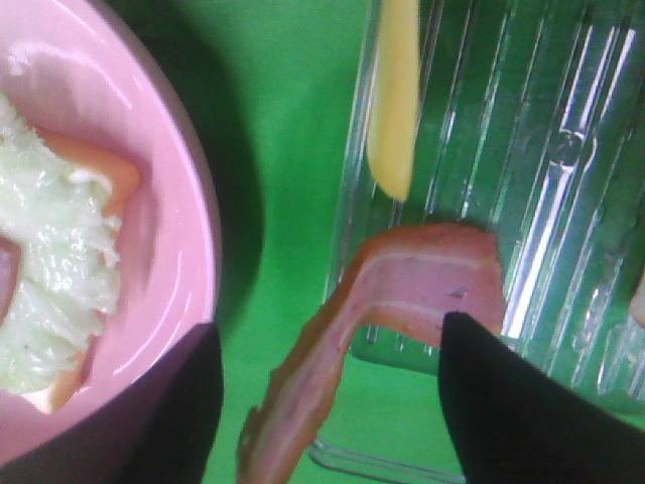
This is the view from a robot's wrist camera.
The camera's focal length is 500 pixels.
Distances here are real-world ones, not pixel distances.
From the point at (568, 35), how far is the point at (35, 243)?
About 0.188 m.
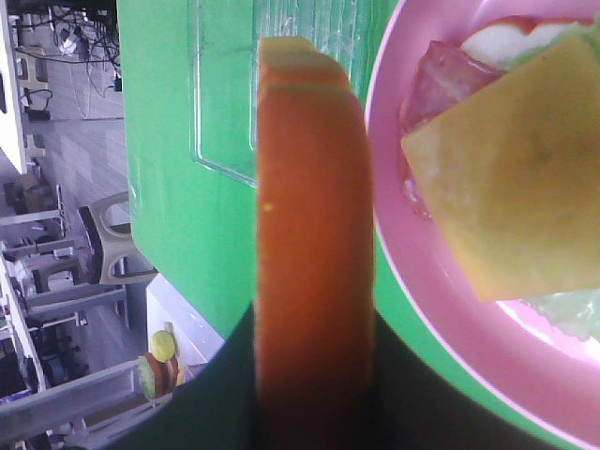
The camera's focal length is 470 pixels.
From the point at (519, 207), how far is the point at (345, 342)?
About 0.128 m.
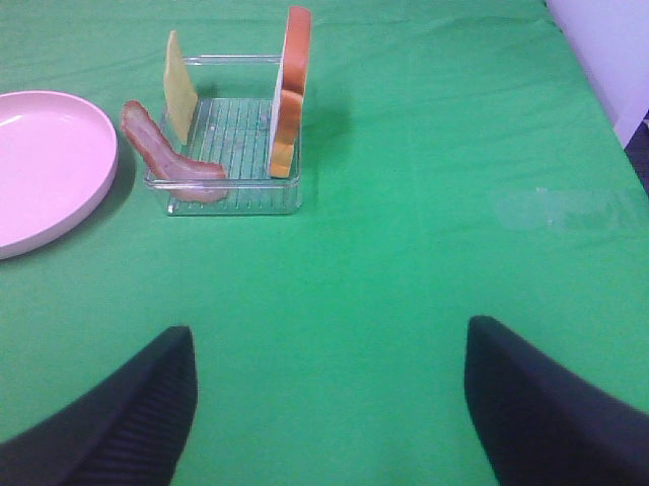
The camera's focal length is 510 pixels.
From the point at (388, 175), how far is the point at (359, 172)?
About 0.029 m.
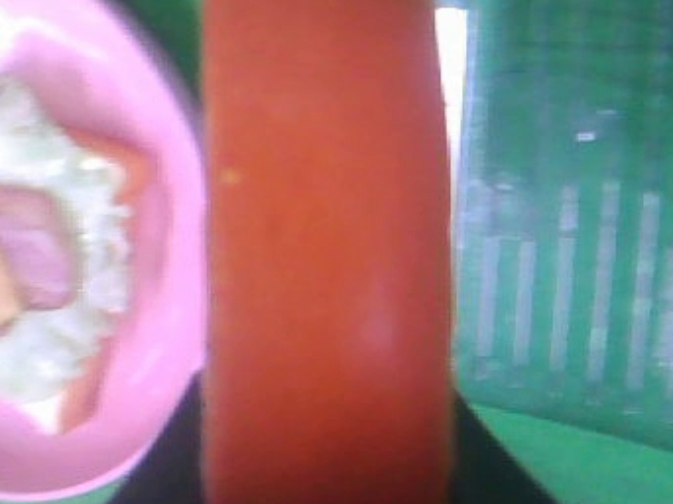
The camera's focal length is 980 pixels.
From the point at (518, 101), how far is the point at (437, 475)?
About 0.230 m.
